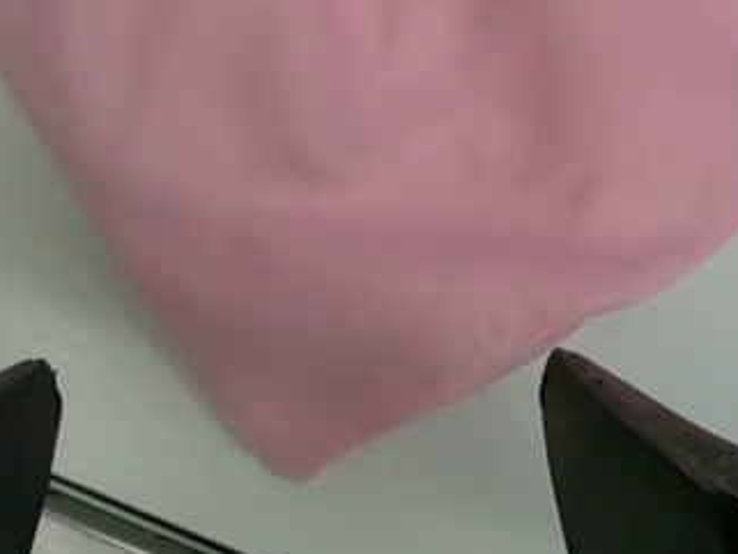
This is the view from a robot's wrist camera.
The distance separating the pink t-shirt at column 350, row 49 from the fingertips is 13.7 centimetres.
